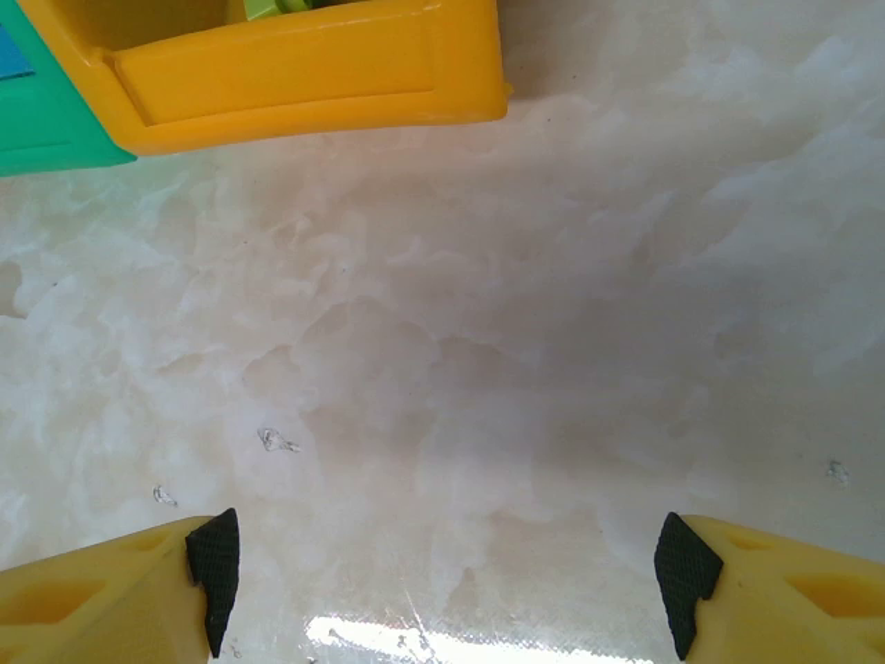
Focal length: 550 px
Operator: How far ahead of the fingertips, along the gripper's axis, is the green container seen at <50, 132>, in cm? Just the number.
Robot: 11.3
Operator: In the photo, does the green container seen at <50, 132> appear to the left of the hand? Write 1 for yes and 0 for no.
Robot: 1
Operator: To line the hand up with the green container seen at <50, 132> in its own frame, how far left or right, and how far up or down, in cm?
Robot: left by 12.4, up by 5.7
